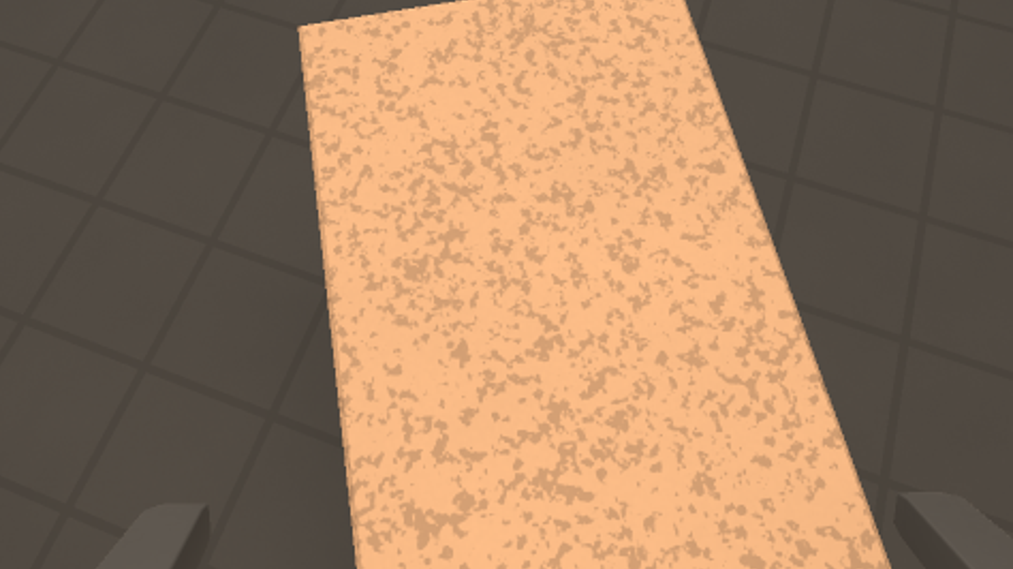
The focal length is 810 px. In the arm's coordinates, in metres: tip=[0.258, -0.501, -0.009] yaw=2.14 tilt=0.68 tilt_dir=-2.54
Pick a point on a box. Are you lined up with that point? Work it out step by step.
Box: at (578, 366)
Going straight down, the gripper lands at: (549, 519)
Offset right in the image ≈ 0.005 m
Offset up in the image ≈ 0.019 m
Image right, in the arm's axes = (cos(yaw), sin(yaw)) = (cos(2.14), sin(2.14)) = (-0.539, 0.842)
Image up, in the arm's axes = (-sin(yaw), cos(yaw)) = (-0.842, -0.539)
Move = offset right × image right + offset up × image up = 0.005 × (-0.539, 0.842) + 0.019 × (-0.842, -0.539) = (-0.019, -0.006) m
New position = tip + move = (0.258, -0.501) + (-0.019, -0.006) = (0.239, -0.507) m
Length of the move = √((-0.019)² + (-0.006)²) = 0.01992 m
Lined up (within 0.02 m)? 0.01992 < 0.02, so yes
